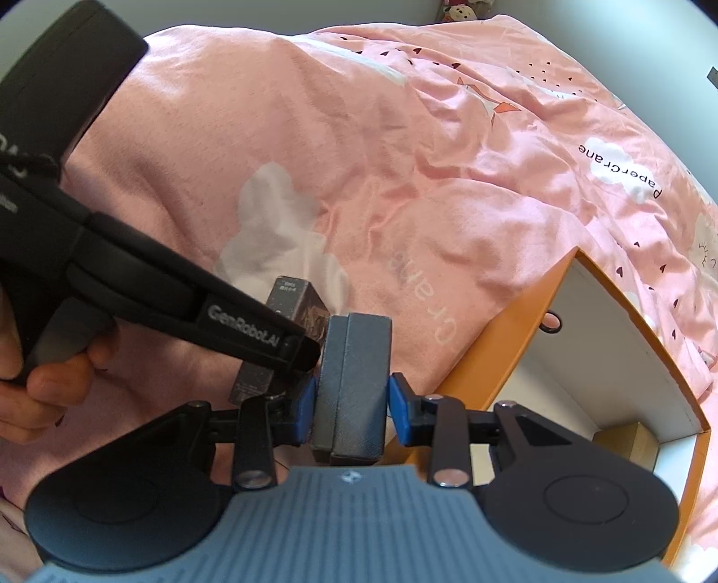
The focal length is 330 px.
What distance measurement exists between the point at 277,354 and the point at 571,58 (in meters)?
1.066

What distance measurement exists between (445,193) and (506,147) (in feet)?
0.450

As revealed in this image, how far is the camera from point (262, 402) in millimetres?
89

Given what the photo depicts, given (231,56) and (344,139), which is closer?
(231,56)

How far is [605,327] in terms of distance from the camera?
0.609 feet

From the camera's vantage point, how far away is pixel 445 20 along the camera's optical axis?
124.7cm

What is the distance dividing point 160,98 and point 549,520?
0.243 meters

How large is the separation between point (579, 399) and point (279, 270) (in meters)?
0.274

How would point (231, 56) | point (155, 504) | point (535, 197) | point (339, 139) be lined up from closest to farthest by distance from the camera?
point (155, 504) < point (231, 56) < point (339, 139) < point (535, 197)

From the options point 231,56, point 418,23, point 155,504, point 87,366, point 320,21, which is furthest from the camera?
point 418,23

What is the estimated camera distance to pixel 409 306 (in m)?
0.243

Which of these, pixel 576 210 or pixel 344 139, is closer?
pixel 344 139

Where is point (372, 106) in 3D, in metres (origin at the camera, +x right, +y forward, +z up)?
(0.016, 0.252, 0.165)

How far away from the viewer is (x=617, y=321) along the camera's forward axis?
0.175 meters

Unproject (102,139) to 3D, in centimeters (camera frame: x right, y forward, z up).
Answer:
(-14.2, 13.3, 9.1)

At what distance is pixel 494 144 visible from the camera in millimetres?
332

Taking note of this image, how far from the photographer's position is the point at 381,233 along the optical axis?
268mm

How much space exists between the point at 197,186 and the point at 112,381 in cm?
12.8

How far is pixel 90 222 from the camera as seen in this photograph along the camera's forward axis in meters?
0.061

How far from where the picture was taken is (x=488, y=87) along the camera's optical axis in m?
0.396

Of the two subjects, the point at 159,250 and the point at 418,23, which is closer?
the point at 159,250

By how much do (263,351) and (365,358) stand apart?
0.166 ft

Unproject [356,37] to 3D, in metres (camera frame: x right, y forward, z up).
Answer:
(0.004, 0.393, 0.398)
